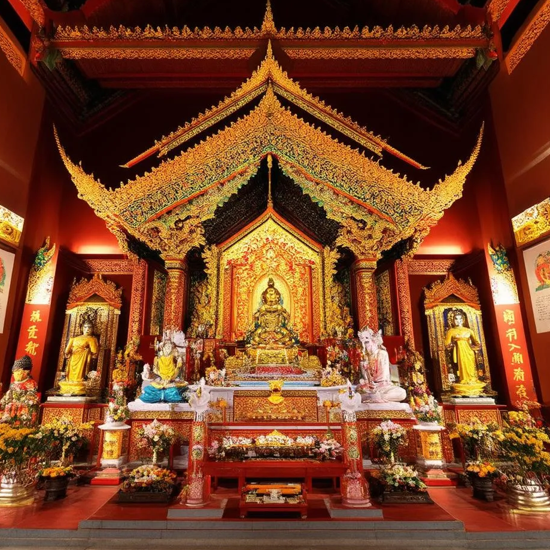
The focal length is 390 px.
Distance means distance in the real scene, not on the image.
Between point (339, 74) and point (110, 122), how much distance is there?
19.7 ft

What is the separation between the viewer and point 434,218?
6.77 meters

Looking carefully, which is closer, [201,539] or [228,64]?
[201,539]

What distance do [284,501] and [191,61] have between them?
30.5 ft

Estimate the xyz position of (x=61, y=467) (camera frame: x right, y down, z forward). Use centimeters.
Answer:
(-267, 240, 492)

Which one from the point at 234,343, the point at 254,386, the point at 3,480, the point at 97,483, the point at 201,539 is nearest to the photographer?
the point at 201,539

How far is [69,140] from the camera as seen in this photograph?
9141 millimetres

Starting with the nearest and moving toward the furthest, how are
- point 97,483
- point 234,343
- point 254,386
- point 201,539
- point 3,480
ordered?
point 201,539, point 3,480, point 97,483, point 254,386, point 234,343

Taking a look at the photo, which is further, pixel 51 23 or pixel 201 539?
pixel 51 23

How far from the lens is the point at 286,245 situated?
8.92 m

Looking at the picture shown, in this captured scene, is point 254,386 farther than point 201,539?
Yes

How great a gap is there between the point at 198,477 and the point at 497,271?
619 centimetres

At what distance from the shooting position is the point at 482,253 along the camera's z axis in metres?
8.13

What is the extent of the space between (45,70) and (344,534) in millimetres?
9476

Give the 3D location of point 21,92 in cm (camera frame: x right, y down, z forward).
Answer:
(-476, -342, 721)

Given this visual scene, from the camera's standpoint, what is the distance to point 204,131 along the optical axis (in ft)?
31.6

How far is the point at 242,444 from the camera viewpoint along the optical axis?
209 inches

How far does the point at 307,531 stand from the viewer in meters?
3.91

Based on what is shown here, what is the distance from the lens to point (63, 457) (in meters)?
5.92

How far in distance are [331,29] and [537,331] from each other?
365 inches

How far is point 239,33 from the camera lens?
8.24 meters

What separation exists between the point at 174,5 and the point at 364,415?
11.1 m

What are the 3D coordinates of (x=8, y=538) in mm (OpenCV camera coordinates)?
(-2485, 2460, 3678)
